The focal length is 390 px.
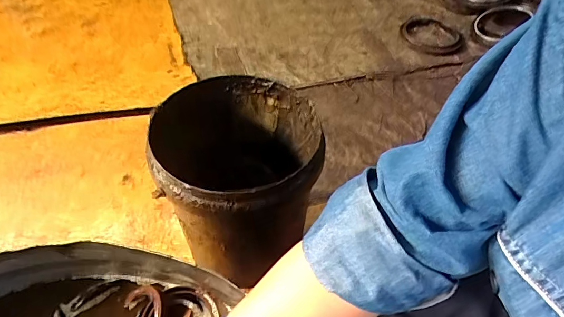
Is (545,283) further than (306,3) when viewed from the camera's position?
No

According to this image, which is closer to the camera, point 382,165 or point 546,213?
point 546,213

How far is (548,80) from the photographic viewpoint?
0.21 m

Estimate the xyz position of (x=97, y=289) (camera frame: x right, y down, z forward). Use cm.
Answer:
(-21.9, 15.7, 47.5)

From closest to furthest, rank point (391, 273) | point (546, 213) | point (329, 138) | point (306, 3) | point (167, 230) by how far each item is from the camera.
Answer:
1. point (546, 213)
2. point (391, 273)
3. point (167, 230)
4. point (329, 138)
5. point (306, 3)

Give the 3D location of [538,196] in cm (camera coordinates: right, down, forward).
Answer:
(14.9, 2.2, 21.8)

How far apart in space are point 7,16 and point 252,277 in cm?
142.3

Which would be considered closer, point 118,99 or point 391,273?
point 391,273

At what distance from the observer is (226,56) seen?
1.15 meters

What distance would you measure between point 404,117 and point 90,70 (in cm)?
92.5

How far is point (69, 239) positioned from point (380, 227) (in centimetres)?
80.3

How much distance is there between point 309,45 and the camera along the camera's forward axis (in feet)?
3.93

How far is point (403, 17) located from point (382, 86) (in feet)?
1.52

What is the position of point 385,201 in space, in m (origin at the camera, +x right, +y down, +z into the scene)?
(0.077, 0.032, 0.287)

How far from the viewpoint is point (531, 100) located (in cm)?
21.3

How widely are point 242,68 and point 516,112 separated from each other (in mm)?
941

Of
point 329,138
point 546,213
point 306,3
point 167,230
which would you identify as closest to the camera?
point 546,213

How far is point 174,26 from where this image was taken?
1194 mm

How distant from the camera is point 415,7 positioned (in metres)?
1.55

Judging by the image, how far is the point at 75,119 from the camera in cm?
104.5

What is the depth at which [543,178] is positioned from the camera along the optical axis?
21.4 centimetres

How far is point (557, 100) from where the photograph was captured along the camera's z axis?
8.14 inches

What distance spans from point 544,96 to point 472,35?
146.4 centimetres
